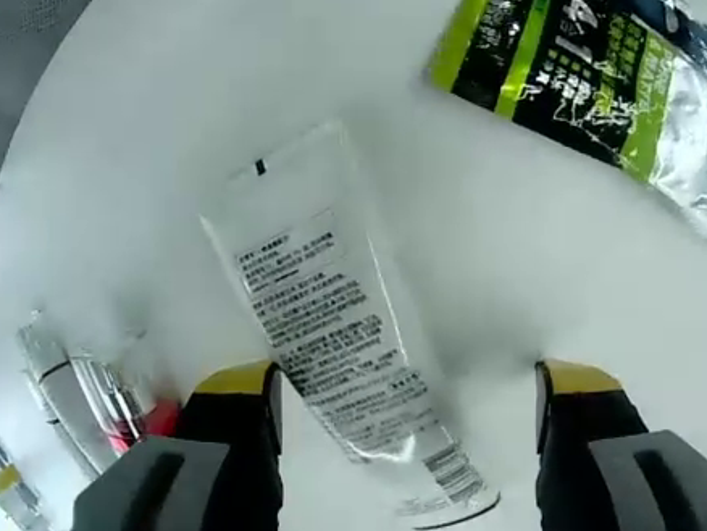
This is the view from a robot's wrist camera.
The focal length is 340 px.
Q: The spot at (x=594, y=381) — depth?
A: About 7.7 centimeters.
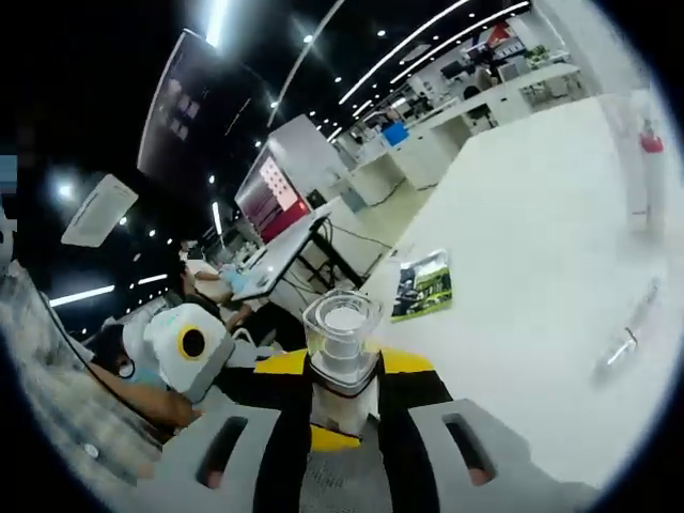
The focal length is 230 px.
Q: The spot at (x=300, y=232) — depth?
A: About 56.6 centimeters.
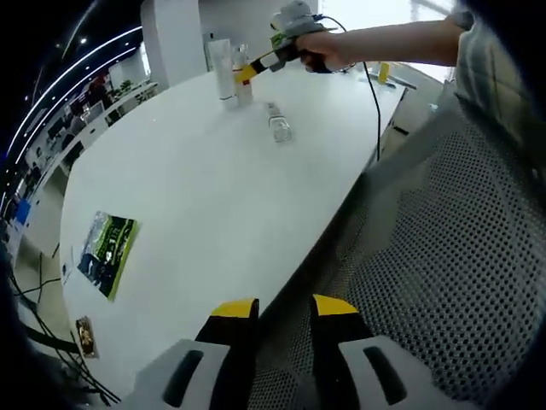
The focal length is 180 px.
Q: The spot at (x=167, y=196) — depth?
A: About 21.6 centimeters.
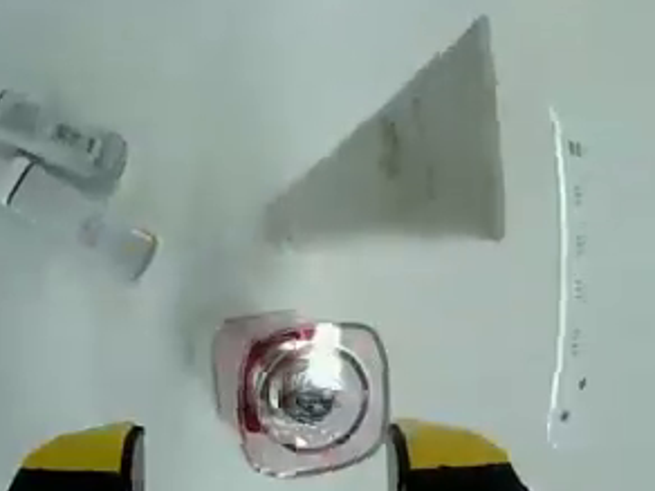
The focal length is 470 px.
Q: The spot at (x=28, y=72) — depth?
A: About 23.4 centimeters.
